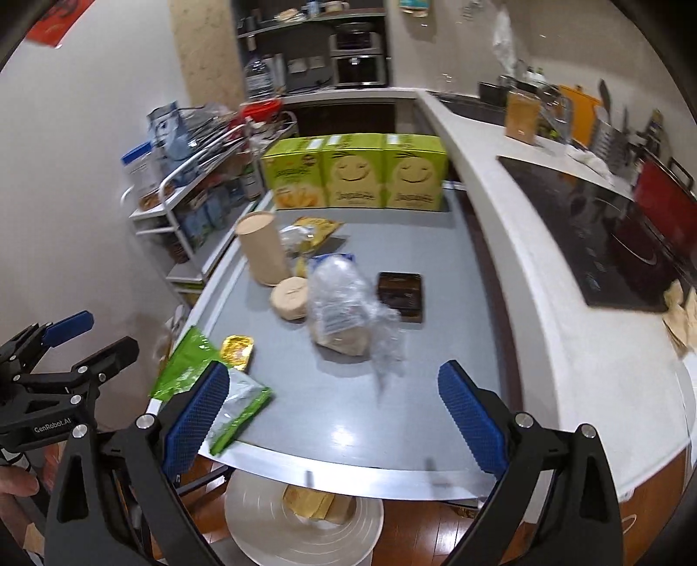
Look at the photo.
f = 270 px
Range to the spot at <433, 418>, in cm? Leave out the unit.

22.5

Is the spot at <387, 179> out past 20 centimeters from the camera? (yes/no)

yes

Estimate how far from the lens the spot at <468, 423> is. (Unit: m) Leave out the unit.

0.080

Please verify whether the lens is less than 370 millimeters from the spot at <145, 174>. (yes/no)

no

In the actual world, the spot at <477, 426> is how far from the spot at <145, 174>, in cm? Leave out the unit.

75.2

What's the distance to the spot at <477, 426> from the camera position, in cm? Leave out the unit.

7.3

